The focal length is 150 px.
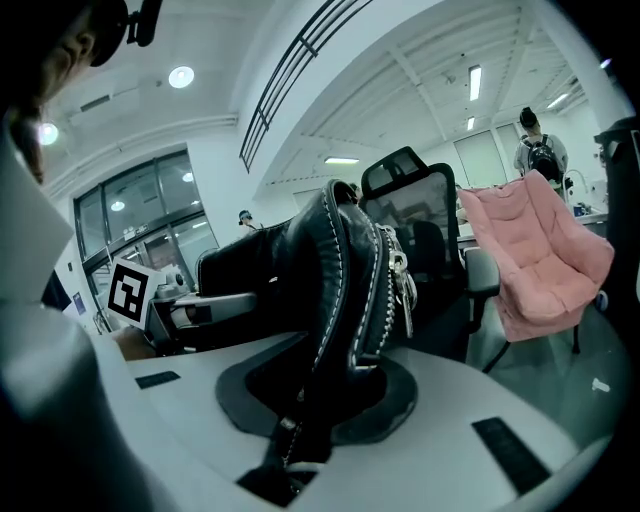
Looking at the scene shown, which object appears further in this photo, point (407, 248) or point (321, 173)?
point (321, 173)

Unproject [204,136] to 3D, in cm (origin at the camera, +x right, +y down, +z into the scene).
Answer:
(-294.0, -301.5, 259.1)

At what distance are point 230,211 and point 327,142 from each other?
2.624 meters

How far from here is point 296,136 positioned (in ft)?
5.890

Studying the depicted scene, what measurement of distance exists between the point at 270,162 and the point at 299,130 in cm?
82.1

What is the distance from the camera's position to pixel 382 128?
8.290 feet

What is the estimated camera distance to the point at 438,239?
0.575 m

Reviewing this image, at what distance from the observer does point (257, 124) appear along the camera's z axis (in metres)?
2.190

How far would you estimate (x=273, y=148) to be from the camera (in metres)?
2.046

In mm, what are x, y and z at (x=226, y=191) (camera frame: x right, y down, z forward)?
(-2269, -1556, 3072)

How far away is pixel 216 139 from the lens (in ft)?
9.095

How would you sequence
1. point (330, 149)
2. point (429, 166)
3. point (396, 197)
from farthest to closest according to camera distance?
point (330, 149), point (396, 197), point (429, 166)

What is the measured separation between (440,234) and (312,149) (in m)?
3.049

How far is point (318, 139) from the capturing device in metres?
2.393

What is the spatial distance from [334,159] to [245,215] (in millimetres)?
2193

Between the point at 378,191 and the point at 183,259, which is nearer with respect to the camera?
the point at 378,191

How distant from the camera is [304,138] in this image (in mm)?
2206
